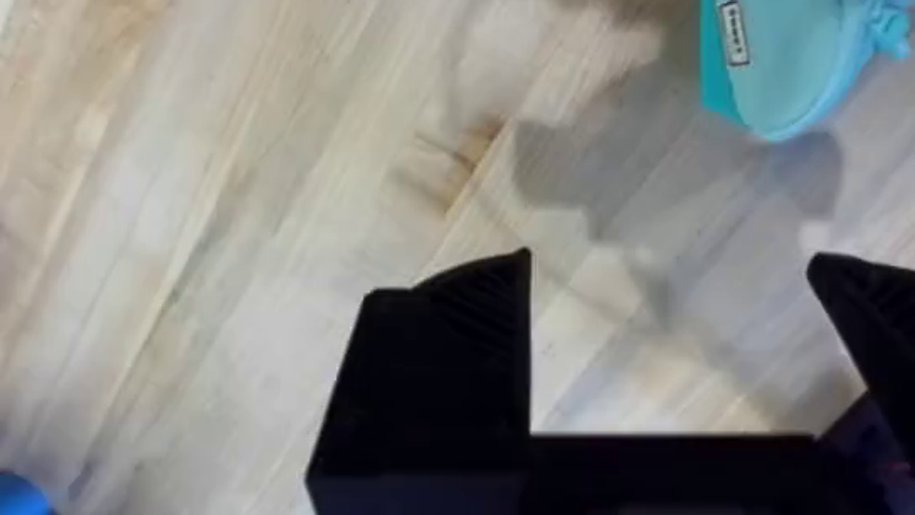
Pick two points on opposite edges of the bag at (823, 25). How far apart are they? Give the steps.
Actual span ≈ 10.3 cm
Edges: (700, 21), (907, 28)
Span in pixels = √((907 − 700)² + (28 − 21)²) = 207 px
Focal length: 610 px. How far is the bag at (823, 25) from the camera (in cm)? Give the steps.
Depth = focal length × actual span / span in pixels = 610 × 10.3 / 207 = 30.4 cm
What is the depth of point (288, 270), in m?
0.432
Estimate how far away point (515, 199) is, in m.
0.395
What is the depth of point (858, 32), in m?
0.261
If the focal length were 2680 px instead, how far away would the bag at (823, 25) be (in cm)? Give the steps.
Depth = focal length × actual span / span in pixels = 2680 × 10.3 / 207 = 133.4 cm
